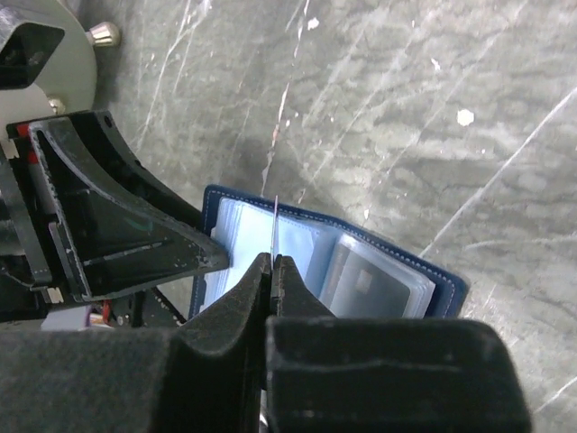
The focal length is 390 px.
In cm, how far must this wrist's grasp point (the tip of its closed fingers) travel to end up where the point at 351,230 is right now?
8.1

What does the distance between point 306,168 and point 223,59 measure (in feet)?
0.397

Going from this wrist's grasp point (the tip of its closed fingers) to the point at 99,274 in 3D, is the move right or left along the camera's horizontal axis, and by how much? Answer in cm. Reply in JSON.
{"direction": "left", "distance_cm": 10.5}

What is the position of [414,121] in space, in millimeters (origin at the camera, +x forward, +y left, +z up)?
(190, -62, 47)

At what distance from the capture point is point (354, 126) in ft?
0.706

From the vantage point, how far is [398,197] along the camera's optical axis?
199 mm

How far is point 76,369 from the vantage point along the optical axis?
3.1 centimetres

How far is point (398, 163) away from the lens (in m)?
0.197

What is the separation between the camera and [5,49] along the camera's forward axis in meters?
0.181

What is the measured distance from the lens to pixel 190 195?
0.338 meters

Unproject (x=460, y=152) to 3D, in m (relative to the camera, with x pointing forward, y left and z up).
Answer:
(0.175, -0.078, 0.029)

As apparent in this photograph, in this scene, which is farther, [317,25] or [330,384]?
[317,25]

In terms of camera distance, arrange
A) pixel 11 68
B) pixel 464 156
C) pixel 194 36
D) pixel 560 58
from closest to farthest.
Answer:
pixel 560 58
pixel 464 156
pixel 11 68
pixel 194 36

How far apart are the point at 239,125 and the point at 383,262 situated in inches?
6.00

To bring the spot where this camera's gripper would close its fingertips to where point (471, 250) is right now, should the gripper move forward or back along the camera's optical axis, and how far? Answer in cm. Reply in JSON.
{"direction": "forward", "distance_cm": 2.5}

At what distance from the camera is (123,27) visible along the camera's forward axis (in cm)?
41.6

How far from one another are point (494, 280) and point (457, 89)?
0.086 m

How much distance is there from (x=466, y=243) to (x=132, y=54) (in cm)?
38.0

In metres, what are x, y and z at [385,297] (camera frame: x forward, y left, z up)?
(0.194, -0.048, -0.040)

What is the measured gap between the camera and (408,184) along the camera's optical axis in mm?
194

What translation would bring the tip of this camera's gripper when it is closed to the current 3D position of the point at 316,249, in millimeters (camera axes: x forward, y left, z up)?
(64, -20, 0)

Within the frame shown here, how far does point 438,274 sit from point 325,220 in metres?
0.072

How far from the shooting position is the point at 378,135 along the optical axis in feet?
0.672

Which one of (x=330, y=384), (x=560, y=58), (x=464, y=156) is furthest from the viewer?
(x=464, y=156)

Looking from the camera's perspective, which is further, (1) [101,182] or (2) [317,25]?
(2) [317,25]

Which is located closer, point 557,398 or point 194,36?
point 557,398

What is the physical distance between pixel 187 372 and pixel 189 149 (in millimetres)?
313
